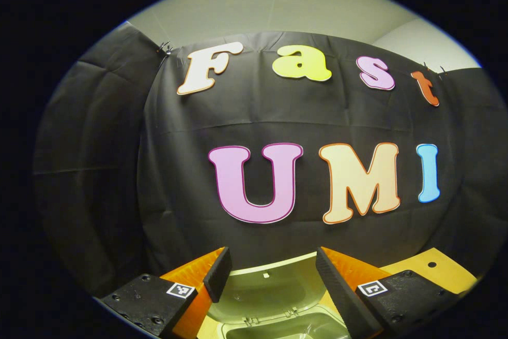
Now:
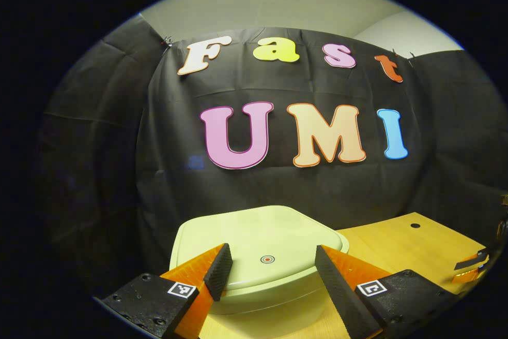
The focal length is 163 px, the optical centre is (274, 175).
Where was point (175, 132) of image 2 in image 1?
[180, 174]
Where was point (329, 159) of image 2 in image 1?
[363, 212]
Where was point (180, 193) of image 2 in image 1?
[192, 241]
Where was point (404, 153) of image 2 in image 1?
[436, 194]
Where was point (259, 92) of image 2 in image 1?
[283, 127]
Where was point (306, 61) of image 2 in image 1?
[340, 81]
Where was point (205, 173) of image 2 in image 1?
[220, 223]
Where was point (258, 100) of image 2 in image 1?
[283, 140]
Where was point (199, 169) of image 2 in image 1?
[212, 219]
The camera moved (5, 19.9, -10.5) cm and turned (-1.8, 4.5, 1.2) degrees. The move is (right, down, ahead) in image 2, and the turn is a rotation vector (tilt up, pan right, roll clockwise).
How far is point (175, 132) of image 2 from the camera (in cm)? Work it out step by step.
In image 1: (180, 174)
Lens distortion: too large to triangulate
Depth by eye: about 59.8 cm
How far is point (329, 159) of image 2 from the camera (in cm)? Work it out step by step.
In image 1: (363, 212)
Lens distortion: too large to triangulate
Depth by eye: about 65.0 cm
